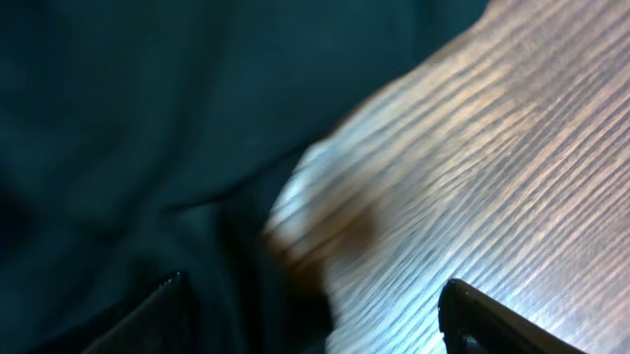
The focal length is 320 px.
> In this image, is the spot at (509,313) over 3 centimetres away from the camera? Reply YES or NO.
YES
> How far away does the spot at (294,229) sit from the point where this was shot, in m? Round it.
It's roughly 0.14 metres from the lens.
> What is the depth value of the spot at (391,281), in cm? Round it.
Maybe 13 centimetres.
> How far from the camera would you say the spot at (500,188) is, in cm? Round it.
Close to 13 centimetres.
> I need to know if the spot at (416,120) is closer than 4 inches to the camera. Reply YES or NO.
NO
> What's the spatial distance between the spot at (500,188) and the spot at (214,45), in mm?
I get 130 millimetres.
